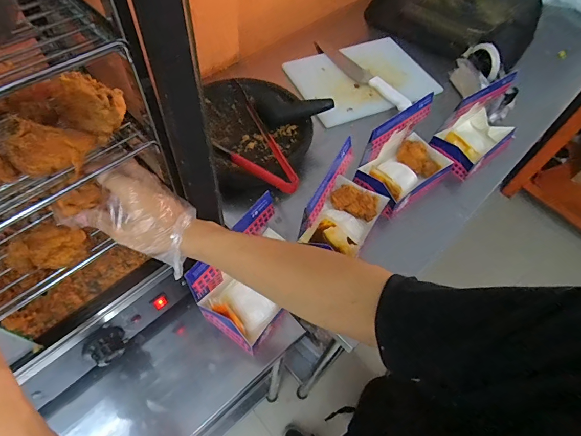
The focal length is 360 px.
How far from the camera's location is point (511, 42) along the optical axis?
3.508ft

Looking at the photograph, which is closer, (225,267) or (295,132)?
(225,267)

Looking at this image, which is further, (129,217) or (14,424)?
(129,217)

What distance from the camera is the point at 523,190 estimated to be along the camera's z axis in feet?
5.89

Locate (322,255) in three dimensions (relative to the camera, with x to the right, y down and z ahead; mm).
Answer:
(34, 40, 383)

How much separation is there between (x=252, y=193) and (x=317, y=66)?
1.438 feet

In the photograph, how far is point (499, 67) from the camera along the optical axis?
0.85 m

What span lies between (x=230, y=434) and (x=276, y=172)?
3.004 ft

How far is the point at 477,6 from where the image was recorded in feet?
3.45

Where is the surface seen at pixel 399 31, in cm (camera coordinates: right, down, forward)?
(34.4, -58.9, 114.9)

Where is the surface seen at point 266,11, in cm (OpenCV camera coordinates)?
(-7.4, -63.0, 109.9)

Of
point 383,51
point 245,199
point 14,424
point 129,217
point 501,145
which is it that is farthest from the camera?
point 383,51

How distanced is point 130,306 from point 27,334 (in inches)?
4.74

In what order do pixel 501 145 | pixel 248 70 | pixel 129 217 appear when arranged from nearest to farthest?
1. pixel 129 217
2. pixel 501 145
3. pixel 248 70

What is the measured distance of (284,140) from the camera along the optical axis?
769 millimetres

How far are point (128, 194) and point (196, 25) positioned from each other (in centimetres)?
62.7

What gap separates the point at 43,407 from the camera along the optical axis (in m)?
0.48

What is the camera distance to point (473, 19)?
979mm

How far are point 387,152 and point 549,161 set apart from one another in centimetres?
157.3

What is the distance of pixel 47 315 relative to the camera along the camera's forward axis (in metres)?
0.45

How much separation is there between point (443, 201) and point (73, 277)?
32.01 inches

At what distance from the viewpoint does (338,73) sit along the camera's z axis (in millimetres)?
935

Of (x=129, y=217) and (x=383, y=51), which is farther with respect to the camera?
(x=383, y=51)
